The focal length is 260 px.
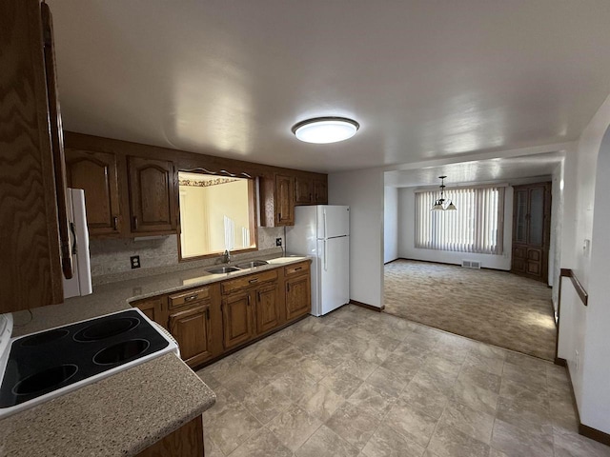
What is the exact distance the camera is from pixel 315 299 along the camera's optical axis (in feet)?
12.3

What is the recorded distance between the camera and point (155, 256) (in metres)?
2.71

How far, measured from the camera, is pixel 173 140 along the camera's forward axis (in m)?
2.32

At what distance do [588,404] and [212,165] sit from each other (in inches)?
149

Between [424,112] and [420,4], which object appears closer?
[420,4]

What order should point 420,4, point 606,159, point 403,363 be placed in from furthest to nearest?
1. point 403,363
2. point 606,159
3. point 420,4

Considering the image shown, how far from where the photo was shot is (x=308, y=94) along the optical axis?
1431mm

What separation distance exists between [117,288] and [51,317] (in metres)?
0.60

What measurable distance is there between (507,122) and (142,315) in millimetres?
2920

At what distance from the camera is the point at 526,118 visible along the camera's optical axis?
72.8 inches

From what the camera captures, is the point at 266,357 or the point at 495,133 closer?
the point at 495,133

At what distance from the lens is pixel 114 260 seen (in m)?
2.45

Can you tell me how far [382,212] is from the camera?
12.6ft

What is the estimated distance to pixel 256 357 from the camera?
277 cm

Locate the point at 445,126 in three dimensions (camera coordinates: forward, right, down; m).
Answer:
(1.99, 1.08, -0.79)

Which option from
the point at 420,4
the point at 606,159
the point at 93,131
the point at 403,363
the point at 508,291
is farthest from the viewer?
the point at 508,291

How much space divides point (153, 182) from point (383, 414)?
282 centimetres

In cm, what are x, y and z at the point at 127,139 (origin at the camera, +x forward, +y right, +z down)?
(227, -156, -78)

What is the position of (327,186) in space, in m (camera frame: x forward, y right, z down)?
(4.46, 0.39, -0.73)

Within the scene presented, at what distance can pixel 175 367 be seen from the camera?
1112 mm

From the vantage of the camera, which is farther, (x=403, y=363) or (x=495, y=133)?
(x=403, y=363)

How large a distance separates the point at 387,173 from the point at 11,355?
15.5 feet

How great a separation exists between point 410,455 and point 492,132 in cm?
249
